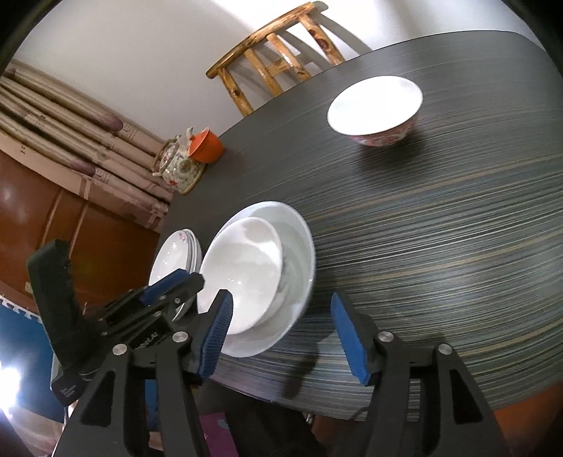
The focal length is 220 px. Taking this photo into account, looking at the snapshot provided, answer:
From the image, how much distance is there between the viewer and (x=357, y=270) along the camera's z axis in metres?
0.191

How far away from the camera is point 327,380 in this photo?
6.43 inches

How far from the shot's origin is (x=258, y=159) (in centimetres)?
37.6

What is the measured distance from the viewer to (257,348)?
0.153m

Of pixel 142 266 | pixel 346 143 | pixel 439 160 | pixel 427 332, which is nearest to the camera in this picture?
pixel 427 332

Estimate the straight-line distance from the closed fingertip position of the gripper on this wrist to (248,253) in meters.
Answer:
0.072

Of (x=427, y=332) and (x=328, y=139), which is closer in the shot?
(x=427, y=332)

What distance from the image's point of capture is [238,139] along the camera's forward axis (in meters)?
0.476

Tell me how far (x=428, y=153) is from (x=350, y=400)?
0.252 m

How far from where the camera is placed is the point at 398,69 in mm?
243

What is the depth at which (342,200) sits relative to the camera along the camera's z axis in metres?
0.231

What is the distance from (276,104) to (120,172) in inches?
29.39

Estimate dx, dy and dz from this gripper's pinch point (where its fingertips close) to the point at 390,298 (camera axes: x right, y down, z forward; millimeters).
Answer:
(92, 15, 32)

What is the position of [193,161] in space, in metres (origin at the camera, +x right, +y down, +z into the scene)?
(-0.224, -0.199, 0.505)

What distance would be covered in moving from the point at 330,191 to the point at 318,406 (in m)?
0.232

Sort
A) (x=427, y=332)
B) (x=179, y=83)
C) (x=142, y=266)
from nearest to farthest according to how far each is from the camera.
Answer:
(x=427, y=332)
(x=179, y=83)
(x=142, y=266)

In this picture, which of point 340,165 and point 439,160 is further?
point 340,165

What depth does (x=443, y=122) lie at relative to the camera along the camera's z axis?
0.569 ft

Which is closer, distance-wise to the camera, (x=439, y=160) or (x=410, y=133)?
(x=439, y=160)

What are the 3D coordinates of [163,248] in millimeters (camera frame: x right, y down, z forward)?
(-243, 20, 405)

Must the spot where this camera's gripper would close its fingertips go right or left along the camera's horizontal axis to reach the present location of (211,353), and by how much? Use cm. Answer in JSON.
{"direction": "left", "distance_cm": 2.9}

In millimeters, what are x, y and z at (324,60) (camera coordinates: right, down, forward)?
(134, -535, 481)

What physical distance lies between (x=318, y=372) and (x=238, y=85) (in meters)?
0.725

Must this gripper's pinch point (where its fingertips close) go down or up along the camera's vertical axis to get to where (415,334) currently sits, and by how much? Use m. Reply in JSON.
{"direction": "down", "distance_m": 0.040}

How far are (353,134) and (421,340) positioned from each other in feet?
0.635

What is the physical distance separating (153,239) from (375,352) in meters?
1.168

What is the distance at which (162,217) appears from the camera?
900mm
